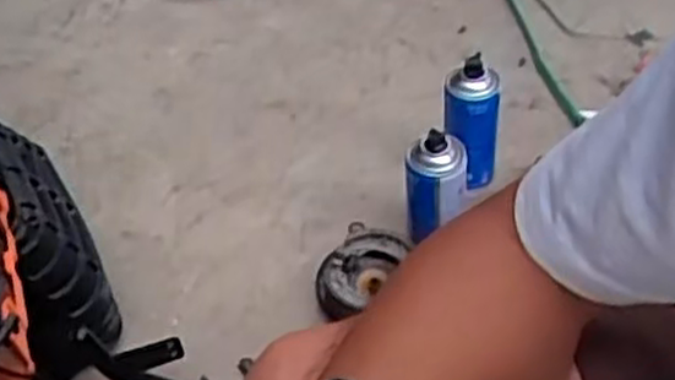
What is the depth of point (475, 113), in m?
1.044
